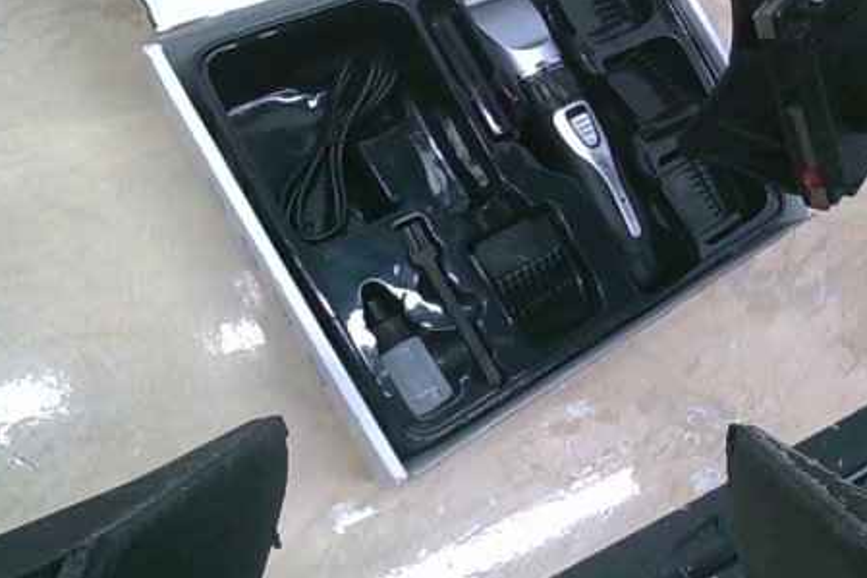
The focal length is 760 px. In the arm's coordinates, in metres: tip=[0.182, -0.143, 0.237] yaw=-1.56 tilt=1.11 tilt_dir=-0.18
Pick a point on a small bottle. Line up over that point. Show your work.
Small bottle: at (423, 387)
Where the gripper would land: (346, 464)
Gap right in the picture: about 0.023 m
Gap up in the picture: about 0.031 m
Picture right, in the arm's axes = (cos(yaw), sin(yaw)) = (cos(-1.56), sin(-1.56)) = (0.011, -1.000)
Picture up, in the arm's axes = (-sin(yaw), cos(yaw)) = (1.000, 0.011)
Move = gap right * picture right + gap up * picture up = 0.023 * (0.011, -1.000) + 0.031 * (1.000, 0.011) = (0.031, -0.023) m
New position = tip + move = (0.182, -0.143) + (0.031, -0.023) = (0.213, -0.166) m
Length of the move = sqrt(0.031^2 + (-0.023)^2) = 0.039 m
Lined up before moving (within 0.02 m)? 0.039 >= 0.02, so no
